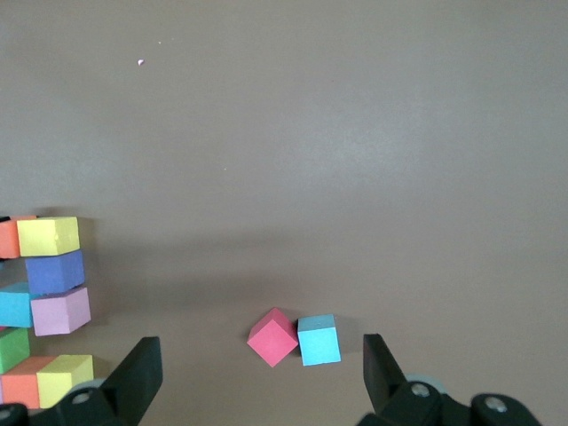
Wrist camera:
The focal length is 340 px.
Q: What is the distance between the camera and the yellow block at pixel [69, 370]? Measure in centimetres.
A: 57.1 centimetres
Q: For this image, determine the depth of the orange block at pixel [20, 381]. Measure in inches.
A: 22.4 inches
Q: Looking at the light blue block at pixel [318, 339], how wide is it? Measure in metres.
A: 0.063 metres
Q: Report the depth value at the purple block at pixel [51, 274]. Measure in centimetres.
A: 55.4 centimetres
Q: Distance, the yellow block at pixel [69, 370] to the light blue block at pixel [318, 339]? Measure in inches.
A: 16.5 inches
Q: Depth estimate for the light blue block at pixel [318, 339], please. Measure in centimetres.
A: 55.1 centimetres
